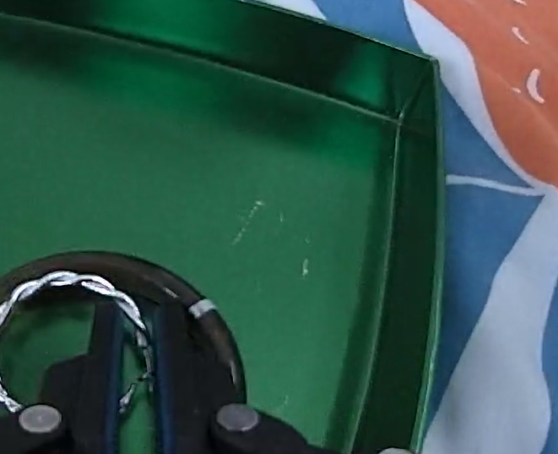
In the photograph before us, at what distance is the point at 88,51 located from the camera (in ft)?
0.59

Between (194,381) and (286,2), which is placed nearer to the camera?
(194,381)

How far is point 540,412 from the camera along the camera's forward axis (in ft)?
0.41

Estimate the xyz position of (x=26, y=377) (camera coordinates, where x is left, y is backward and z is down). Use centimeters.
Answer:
(6.0, -11.3, 3.9)

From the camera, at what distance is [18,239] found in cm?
13.4

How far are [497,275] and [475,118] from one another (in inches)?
2.47

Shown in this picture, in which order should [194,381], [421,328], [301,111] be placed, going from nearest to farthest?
[194,381]
[421,328]
[301,111]

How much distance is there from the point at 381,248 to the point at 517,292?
1.76 inches

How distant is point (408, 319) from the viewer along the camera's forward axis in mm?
127

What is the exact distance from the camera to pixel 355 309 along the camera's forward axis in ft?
0.48

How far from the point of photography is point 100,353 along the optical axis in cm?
9.2

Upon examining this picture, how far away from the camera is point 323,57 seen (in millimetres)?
179

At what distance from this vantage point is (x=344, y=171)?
6.82 inches

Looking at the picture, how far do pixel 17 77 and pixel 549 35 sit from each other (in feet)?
0.83

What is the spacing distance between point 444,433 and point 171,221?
97mm

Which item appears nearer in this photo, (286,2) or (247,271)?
(247,271)

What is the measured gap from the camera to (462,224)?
15.2 centimetres

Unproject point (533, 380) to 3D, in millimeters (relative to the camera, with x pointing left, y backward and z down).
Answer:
(-73, -128, 43)

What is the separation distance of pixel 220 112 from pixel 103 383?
0.372 ft

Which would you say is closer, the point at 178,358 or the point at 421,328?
the point at 178,358

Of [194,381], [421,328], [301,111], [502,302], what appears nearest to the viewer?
[194,381]

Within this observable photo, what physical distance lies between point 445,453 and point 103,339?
0.09m

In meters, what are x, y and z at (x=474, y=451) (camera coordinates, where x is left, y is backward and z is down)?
(-0.054, -0.119, 0.057)
